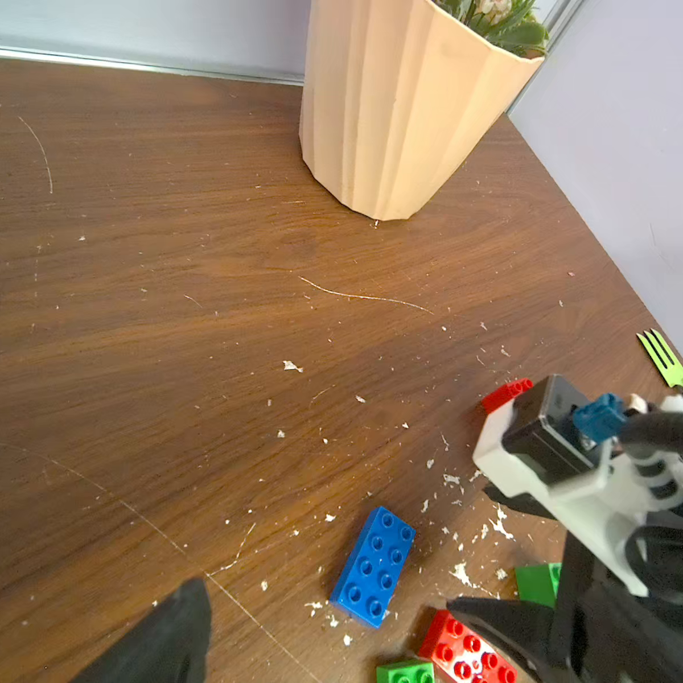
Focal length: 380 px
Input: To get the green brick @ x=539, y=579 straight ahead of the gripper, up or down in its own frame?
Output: down
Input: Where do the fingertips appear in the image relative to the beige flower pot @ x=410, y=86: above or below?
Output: below
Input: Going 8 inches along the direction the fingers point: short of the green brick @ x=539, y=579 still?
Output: nope
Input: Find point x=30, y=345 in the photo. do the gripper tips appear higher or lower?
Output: lower
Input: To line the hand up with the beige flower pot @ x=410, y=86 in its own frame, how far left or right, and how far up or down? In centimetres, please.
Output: 1.3 centimetres to the right, 13.3 centimetres up
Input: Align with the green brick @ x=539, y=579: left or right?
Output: right
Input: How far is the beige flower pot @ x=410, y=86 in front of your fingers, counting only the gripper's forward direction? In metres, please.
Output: ~0.285 metres
